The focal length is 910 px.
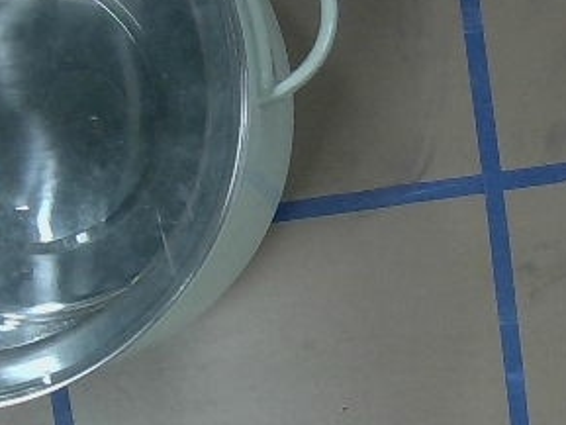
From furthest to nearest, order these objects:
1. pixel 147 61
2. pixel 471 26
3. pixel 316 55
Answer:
pixel 471 26 → pixel 147 61 → pixel 316 55

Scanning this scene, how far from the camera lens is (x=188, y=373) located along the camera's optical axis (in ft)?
1.60

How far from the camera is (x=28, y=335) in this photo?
382mm

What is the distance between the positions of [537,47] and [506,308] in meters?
0.13

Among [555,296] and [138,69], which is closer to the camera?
[138,69]

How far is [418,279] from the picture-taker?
469 millimetres

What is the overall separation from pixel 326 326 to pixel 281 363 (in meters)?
0.03

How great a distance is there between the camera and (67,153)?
42.5cm

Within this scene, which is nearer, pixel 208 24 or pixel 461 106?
pixel 208 24

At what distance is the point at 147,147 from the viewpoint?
419 millimetres

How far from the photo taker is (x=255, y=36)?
1.187 ft

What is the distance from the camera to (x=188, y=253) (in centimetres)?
36.0

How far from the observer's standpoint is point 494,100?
0.46 meters

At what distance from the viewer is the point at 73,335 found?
1.212ft

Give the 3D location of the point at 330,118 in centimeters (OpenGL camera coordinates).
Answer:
(2.5, 4.8, -47.2)

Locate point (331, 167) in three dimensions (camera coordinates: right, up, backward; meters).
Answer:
(0.026, 0.023, -0.473)

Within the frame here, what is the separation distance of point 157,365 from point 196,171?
154 millimetres

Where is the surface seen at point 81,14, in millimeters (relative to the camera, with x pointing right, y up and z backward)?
(-90, 89, -434)

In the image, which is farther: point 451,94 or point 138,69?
point 451,94

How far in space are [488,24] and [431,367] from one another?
17.9 cm

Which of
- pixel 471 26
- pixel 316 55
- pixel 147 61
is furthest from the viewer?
pixel 471 26

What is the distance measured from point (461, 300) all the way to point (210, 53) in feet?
0.63

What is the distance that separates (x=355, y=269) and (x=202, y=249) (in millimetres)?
137
